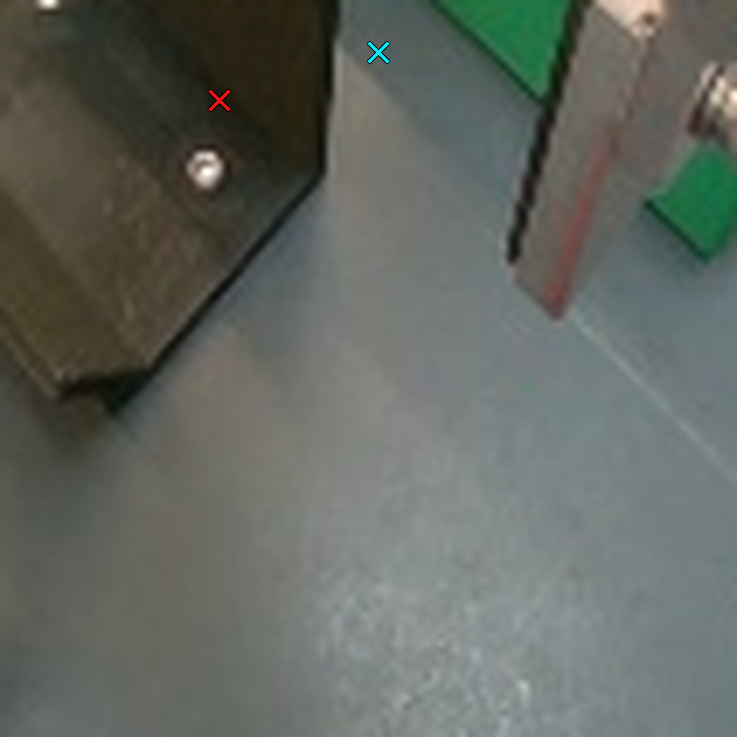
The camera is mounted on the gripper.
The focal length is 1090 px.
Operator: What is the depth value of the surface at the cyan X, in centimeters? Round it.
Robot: around 36 cm
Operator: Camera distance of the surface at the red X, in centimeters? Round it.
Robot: around 34 cm
